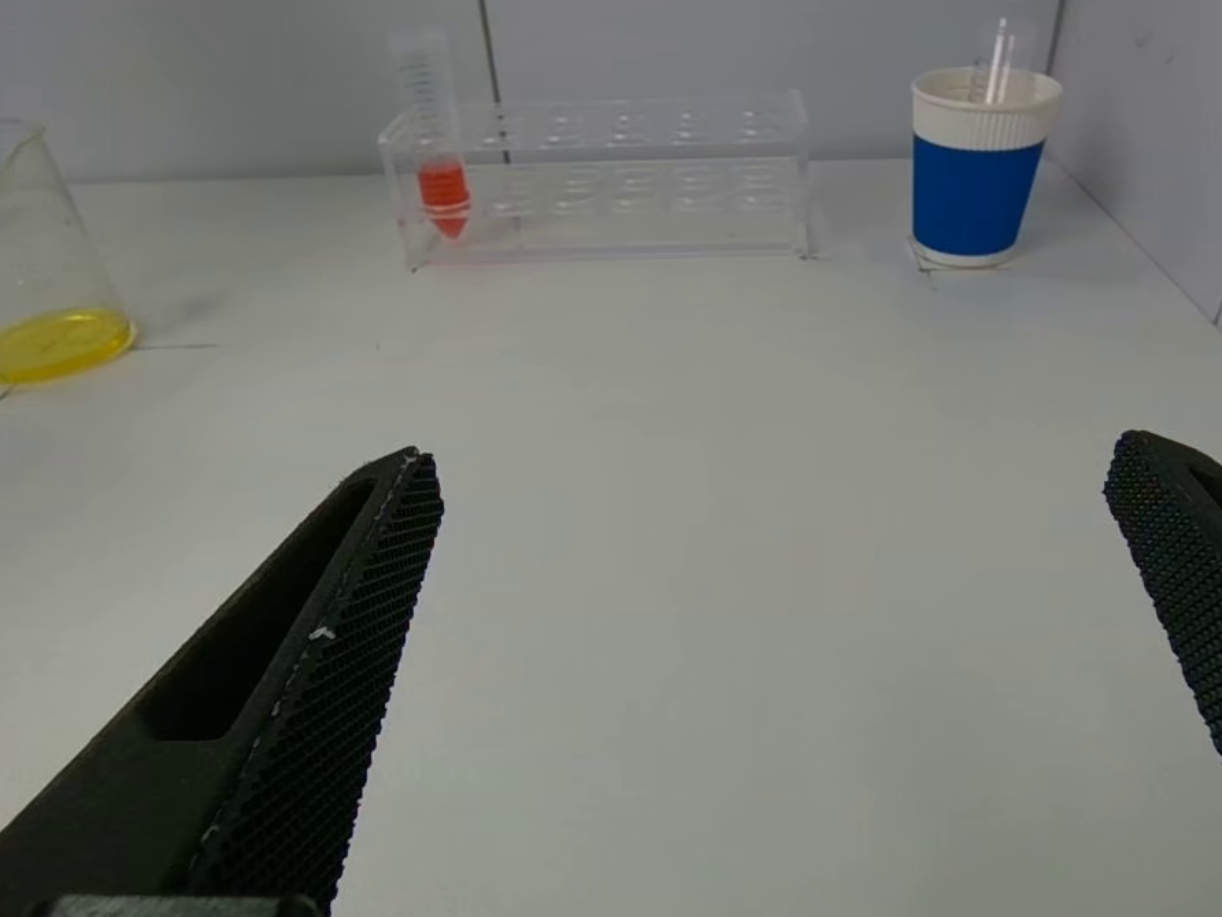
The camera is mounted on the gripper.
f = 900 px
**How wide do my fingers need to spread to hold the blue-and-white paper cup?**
~6.2 cm

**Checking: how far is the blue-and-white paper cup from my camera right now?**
~45.0 cm

